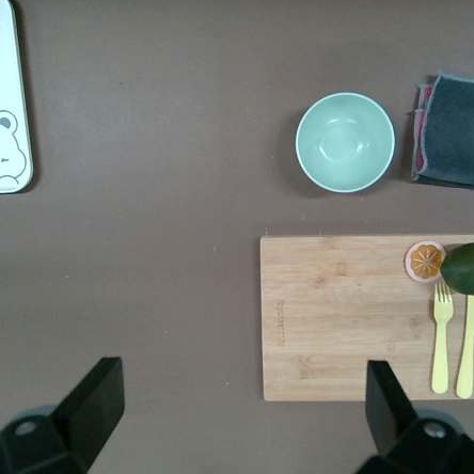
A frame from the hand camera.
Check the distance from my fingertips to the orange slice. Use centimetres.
44.3
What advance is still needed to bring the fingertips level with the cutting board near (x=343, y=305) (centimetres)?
39.6
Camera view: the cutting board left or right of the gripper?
right
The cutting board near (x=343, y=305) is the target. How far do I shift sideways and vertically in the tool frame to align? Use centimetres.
right by 10.7, down by 10.6
